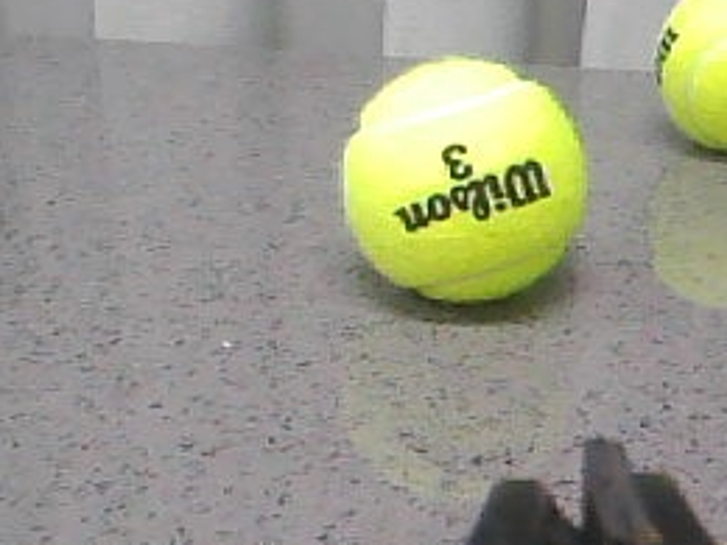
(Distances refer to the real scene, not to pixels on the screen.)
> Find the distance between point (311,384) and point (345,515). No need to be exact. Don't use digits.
six centimetres
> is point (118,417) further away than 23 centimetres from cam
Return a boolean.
true
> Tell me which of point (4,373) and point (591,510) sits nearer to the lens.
point (591,510)
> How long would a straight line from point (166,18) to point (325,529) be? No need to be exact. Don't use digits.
forty-three centimetres
